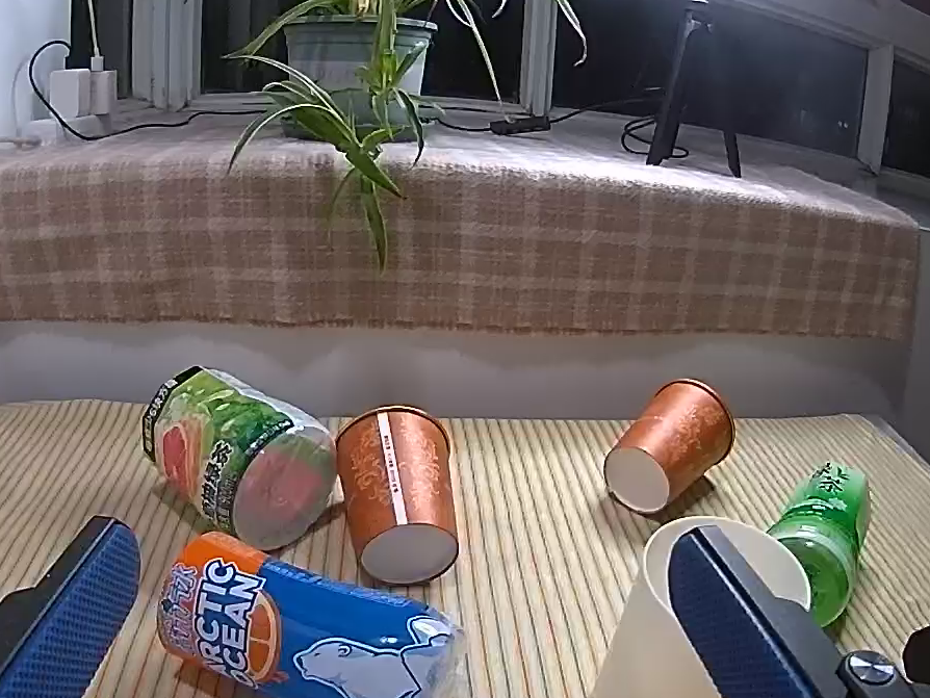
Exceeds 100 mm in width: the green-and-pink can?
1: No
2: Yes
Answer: 1
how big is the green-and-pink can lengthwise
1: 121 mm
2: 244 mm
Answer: 1
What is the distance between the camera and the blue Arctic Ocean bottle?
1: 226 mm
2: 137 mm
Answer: 1
